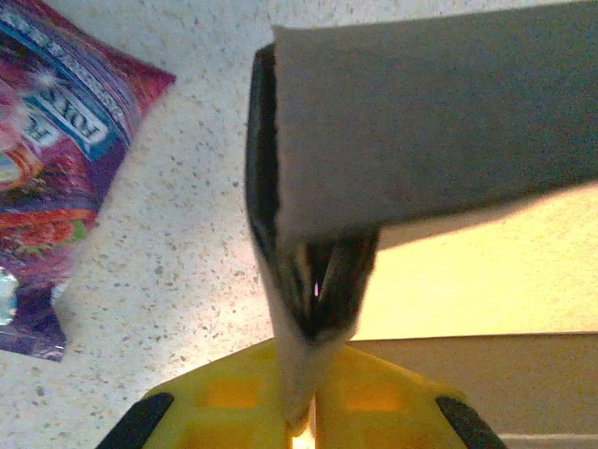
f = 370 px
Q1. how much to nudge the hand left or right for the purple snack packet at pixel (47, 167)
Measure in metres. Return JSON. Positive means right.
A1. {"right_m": -0.104}

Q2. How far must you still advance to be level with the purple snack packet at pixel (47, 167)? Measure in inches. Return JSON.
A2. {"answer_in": 2.8}

